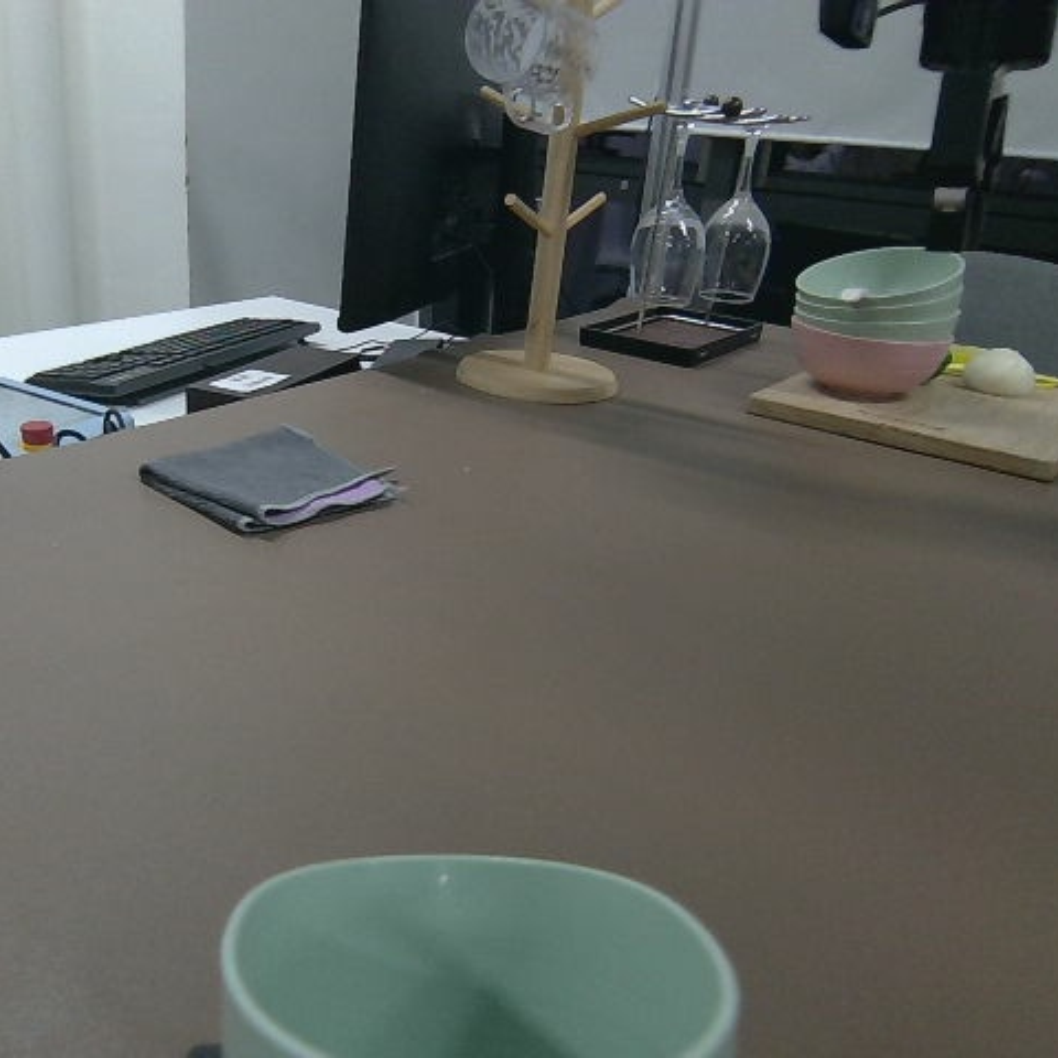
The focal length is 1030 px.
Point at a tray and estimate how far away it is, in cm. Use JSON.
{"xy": [675, 336], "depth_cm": 114.3}
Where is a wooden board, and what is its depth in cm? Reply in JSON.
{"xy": [1017, 435], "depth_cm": 81.8}
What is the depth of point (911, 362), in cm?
86.3
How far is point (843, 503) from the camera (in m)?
0.69
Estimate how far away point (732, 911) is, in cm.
33.1
